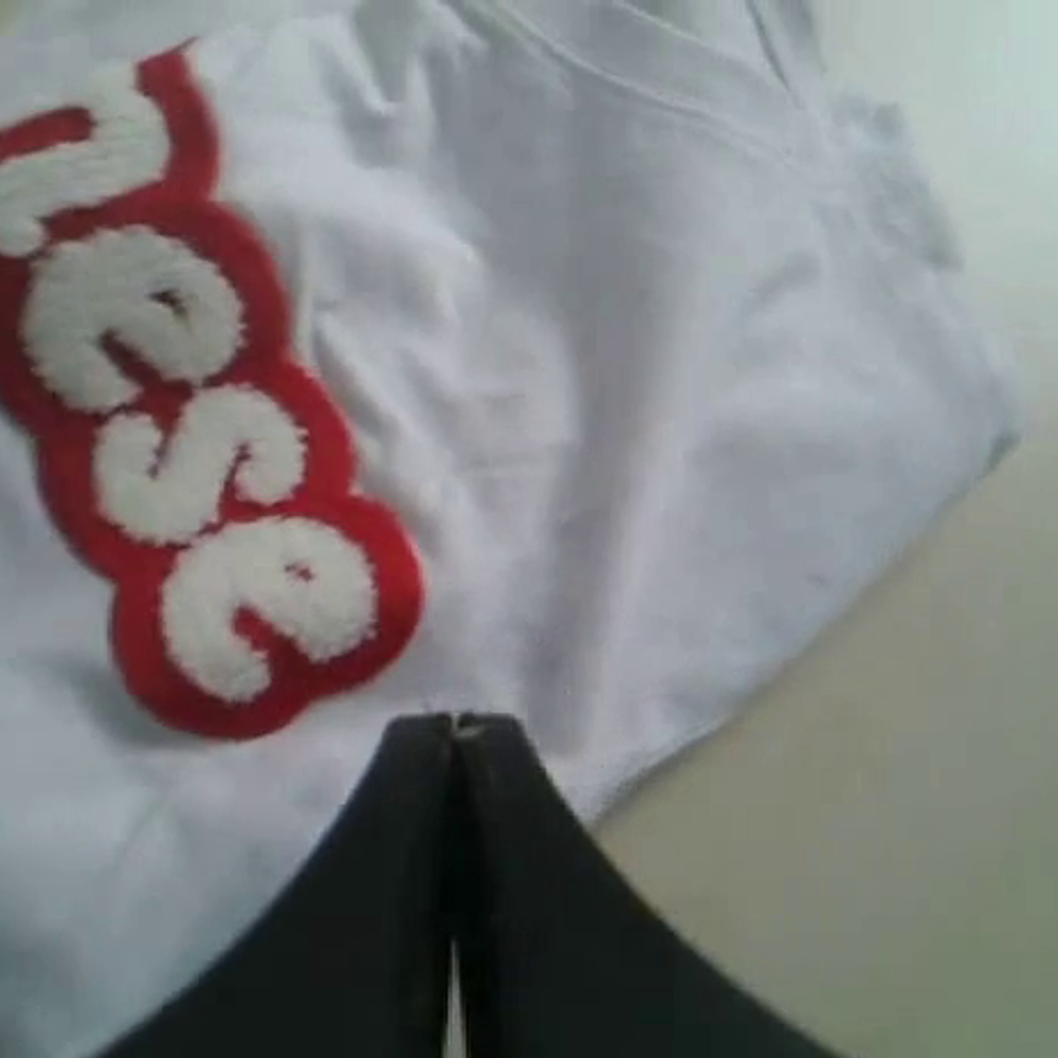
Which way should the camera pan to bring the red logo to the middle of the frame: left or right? left
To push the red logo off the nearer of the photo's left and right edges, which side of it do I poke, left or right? right
